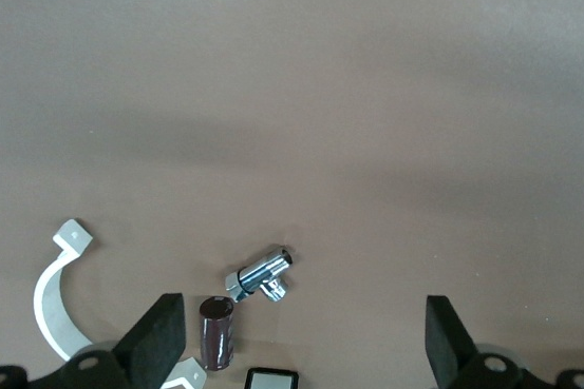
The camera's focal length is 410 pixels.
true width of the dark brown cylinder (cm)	2.8
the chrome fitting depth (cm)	34.0
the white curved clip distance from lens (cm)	36.7
